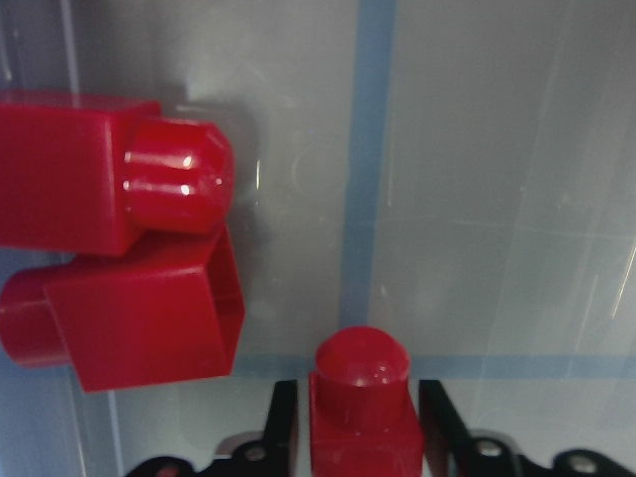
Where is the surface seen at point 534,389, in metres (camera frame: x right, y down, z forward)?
(0.078, 0.054, 0.168)

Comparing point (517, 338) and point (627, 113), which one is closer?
point (627, 113)

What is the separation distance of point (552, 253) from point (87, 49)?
0.481 feet

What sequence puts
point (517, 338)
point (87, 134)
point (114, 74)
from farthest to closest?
point (517, 338) > point (114, 74) > point (87, 134)

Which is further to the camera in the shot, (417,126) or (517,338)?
(517,338)

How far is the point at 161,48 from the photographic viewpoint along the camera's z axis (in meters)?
0.121

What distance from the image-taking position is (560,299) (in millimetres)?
155

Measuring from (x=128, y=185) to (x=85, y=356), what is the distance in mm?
43

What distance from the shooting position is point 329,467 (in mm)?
125

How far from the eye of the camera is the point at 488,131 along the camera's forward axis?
13.4 cm

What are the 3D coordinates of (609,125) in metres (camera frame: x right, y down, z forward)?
(0.085, -0.033, 0.135)

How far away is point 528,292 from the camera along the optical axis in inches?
6.04

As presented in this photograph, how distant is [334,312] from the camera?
0.152m

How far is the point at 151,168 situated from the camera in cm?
10.1

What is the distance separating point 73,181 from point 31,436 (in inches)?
3.76

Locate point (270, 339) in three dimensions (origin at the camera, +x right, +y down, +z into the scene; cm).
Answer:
(-1.6, 3.3, 15.4)

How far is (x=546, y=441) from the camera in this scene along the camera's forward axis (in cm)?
11.6

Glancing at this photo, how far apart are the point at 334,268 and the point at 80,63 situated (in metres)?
0.089

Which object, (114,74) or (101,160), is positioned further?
(114,74)

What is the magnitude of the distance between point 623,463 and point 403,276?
0.127 metres

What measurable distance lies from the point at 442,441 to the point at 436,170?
75 millimetres

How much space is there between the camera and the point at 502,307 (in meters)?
0.155

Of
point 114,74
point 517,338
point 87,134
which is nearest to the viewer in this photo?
point 87,134
